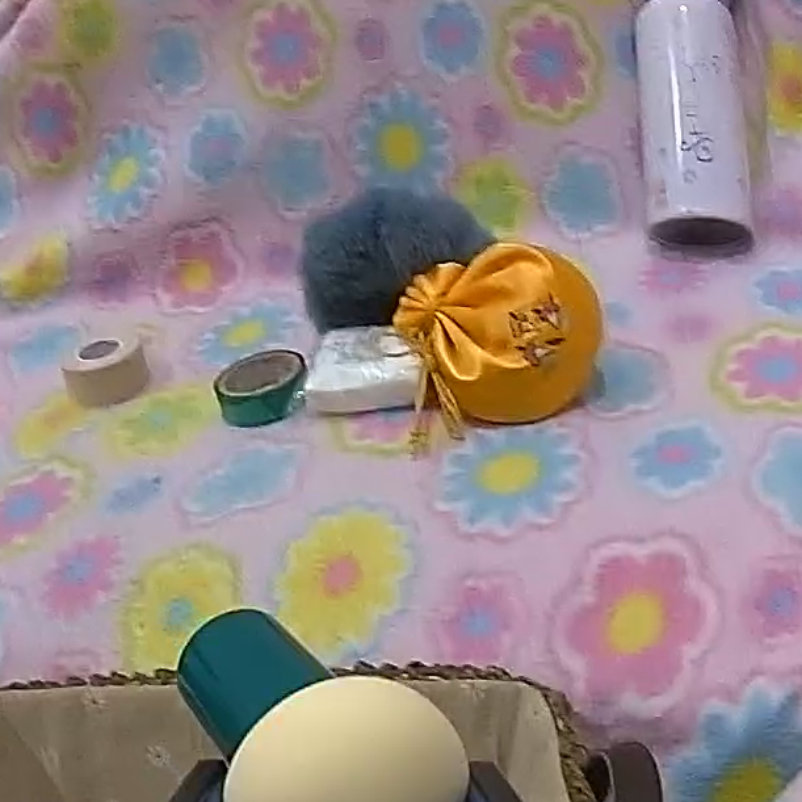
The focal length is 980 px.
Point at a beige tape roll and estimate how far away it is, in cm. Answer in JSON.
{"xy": [105, 364], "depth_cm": 52.6}
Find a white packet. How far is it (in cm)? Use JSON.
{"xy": [358, 377], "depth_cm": 45.5}
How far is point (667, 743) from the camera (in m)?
0.31
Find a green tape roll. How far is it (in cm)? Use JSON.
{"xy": [260, 390], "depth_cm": 47.5}
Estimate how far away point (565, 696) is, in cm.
32.5
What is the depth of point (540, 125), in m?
0.55
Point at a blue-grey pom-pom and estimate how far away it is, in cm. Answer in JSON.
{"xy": [378, 246], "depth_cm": 44.1}
